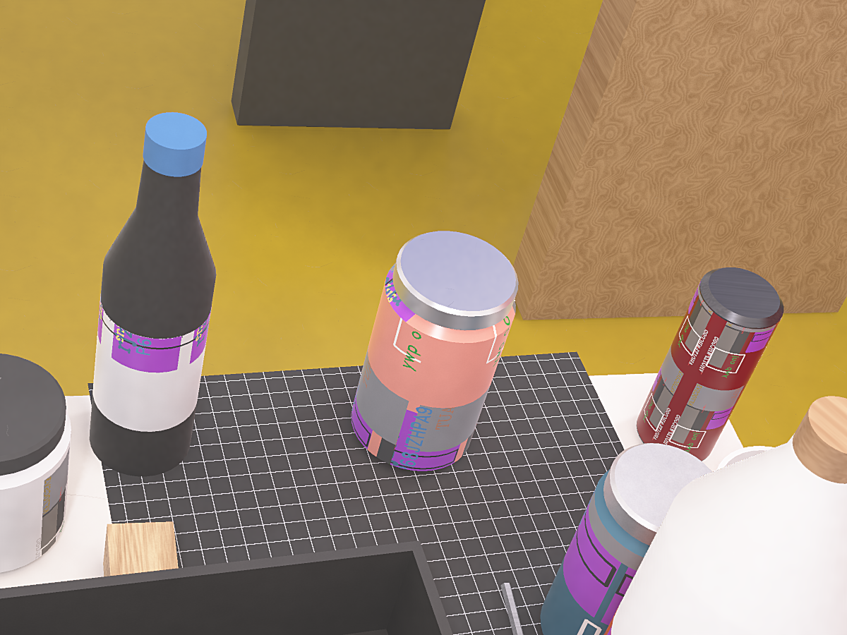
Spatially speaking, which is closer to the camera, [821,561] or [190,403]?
[821,561]

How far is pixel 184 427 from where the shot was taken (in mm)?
842

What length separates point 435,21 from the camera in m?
2.486

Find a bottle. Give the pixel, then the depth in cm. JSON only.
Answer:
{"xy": [154, 310], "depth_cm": 75.9}

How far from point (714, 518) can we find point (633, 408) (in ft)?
1.340

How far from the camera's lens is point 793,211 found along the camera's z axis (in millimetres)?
2300

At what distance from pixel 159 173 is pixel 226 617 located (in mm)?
232

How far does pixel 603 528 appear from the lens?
0.746 metres

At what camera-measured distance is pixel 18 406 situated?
0.745m

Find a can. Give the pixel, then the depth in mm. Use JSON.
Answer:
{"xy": [710, 360], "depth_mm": 884}

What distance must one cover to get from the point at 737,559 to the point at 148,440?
387mm

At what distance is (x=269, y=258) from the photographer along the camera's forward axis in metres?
2.311

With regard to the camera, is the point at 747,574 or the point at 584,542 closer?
the point at 747,574

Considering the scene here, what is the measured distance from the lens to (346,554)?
2.450ft

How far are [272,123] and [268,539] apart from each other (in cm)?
179.0

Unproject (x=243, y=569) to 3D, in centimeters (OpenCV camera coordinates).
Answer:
(-9.0, 12.6, 72.7)

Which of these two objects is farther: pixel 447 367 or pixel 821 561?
pixel 447 367

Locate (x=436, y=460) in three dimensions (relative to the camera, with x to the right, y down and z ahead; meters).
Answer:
(0.008, 0.087, 0.887)

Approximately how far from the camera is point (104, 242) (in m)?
2.258
